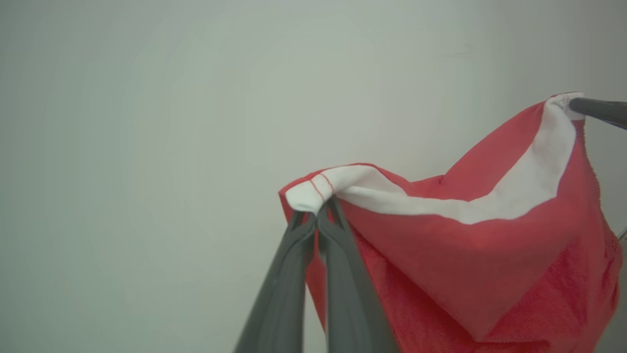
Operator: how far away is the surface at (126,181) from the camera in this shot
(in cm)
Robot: 31.2 cm or so.
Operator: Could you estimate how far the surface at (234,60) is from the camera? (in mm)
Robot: Roughly 365 mm from the viewpoint.
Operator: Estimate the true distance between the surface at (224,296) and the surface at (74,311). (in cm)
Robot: The distance is about 19.3 cm.
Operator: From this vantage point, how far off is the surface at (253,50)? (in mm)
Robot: 373 mm from the camera.
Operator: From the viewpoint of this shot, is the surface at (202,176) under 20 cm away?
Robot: No.
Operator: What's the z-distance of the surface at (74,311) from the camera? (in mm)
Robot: I'd say 298 mm.
